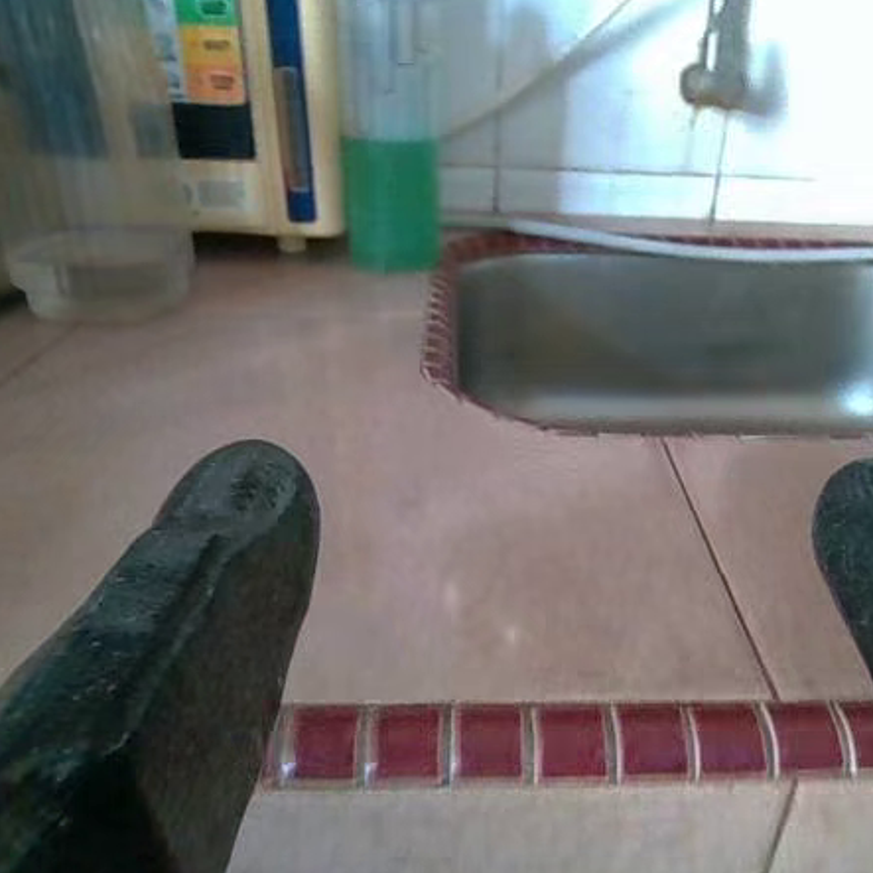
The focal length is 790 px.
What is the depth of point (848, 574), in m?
0.095
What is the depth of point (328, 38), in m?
0.452
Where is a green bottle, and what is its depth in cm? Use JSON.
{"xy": [391, 123], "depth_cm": 46.8}
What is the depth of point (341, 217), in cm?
50.2
